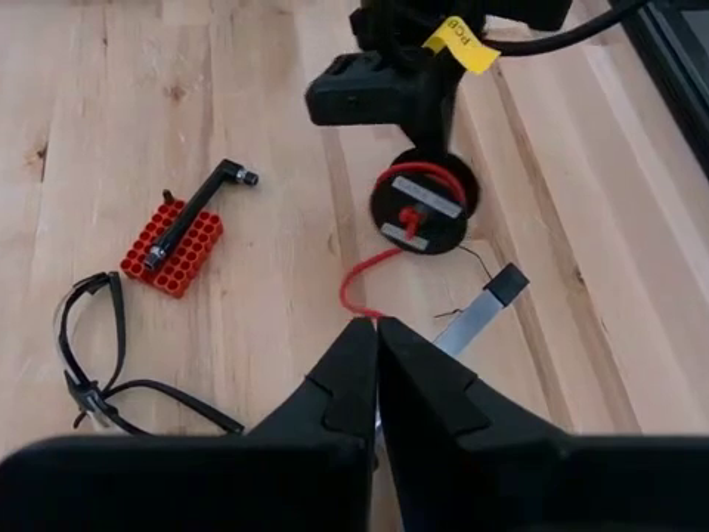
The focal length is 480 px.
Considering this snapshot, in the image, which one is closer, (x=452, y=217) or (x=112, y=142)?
(x=452, y=217)

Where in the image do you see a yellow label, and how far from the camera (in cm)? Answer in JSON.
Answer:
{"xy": [455, 40], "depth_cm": 23.9}

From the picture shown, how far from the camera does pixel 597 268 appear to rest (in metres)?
0.370

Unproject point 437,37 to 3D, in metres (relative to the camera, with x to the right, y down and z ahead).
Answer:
(0.041, -0.113, 0.237)

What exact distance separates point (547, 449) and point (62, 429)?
0.326 meters

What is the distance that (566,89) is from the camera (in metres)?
0.445

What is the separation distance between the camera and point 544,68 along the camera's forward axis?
0.453 metres

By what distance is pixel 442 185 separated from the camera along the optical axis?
313 millimetres

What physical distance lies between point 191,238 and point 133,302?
0.059m

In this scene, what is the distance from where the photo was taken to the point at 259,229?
1.165 feet

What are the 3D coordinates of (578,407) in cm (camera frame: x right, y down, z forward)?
(14.8, 9.3, 32.4)

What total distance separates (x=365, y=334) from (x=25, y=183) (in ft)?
1.222

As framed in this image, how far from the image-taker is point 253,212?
361 millimetres

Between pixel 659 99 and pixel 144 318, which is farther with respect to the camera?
pixel 659 99

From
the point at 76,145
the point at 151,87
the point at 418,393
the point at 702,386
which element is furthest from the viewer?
the point at 151,87

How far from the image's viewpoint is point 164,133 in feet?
1.258

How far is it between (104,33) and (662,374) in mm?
536

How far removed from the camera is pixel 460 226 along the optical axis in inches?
12.70
